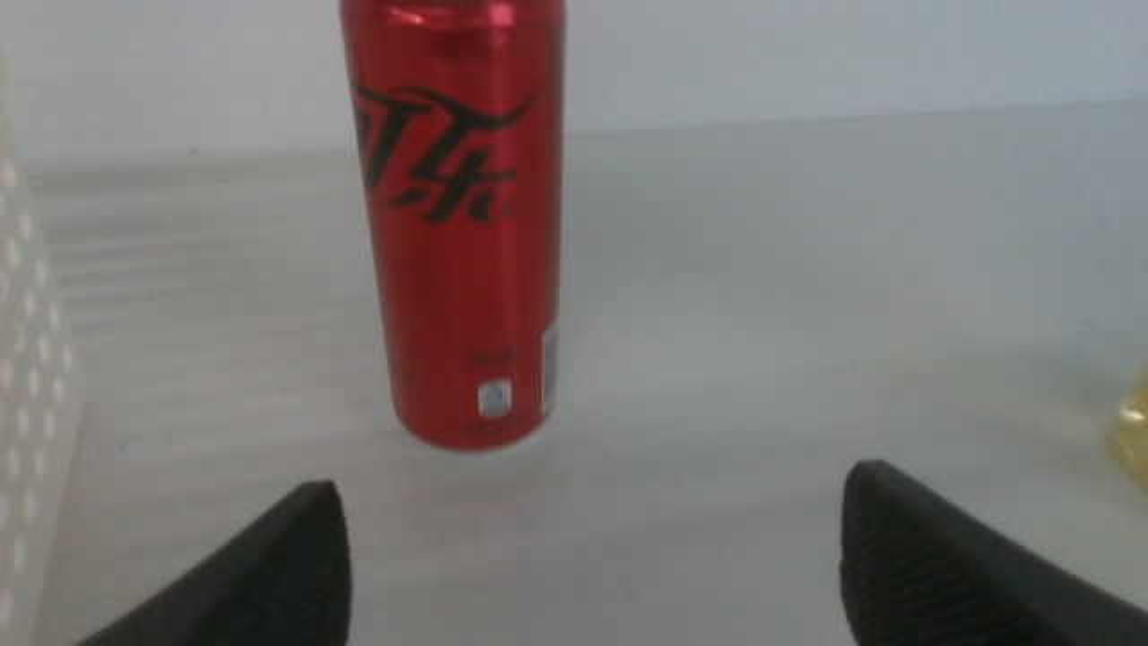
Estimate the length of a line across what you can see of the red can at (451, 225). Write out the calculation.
Real size ≈ 5.5 cm
Endpoints: (370, 225), (558, 225)
Size in pixels = 558 - 370 = 188 px
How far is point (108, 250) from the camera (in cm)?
37.6
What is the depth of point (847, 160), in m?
0.494
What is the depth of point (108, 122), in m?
0.420
